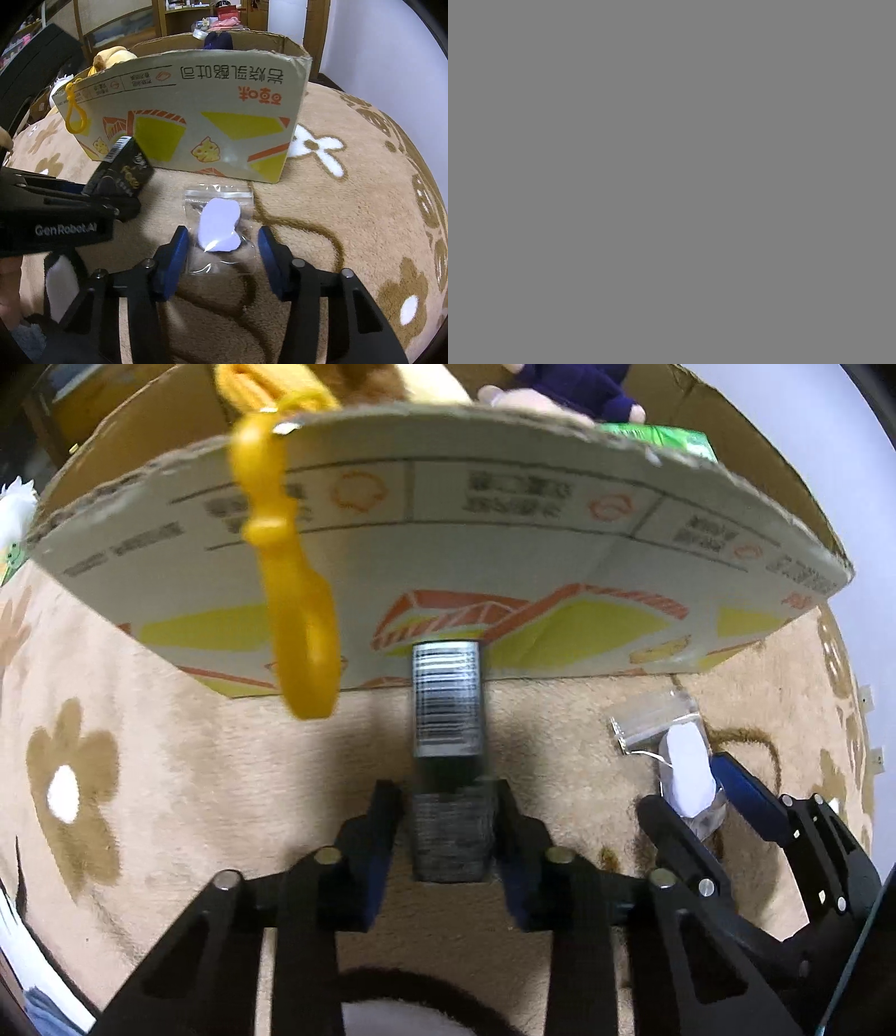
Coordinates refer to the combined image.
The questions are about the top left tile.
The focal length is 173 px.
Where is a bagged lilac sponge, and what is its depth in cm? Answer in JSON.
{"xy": [219, 225], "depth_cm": 11.8}
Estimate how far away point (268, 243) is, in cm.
9.6
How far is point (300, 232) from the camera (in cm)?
12.1
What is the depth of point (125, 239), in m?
0.124
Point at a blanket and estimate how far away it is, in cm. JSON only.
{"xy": [364, 195], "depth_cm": 13.2}
